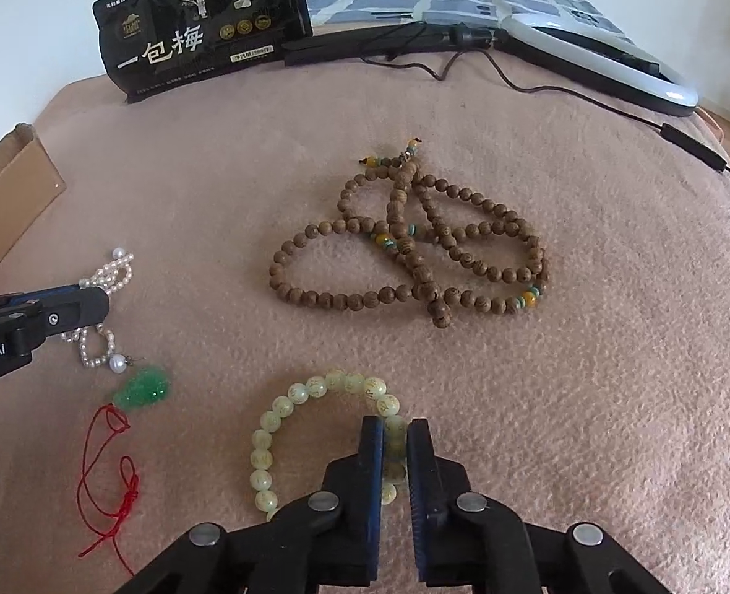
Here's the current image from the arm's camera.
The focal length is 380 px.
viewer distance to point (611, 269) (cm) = 15.7
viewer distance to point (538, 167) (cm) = 20.4
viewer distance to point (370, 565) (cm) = 6.1
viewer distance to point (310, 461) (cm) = 12.4
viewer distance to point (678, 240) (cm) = 16.6
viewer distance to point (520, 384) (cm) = 13.2
